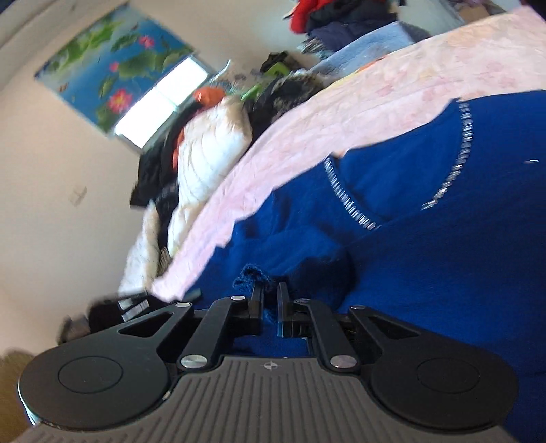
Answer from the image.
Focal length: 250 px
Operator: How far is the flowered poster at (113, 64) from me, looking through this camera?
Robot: 160.3 cm
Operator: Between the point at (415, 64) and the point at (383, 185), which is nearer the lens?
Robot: the point at (383, 185)
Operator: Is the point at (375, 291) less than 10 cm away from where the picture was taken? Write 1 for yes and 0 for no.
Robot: 0
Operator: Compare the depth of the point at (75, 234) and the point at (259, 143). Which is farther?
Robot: the point at (75, 234)
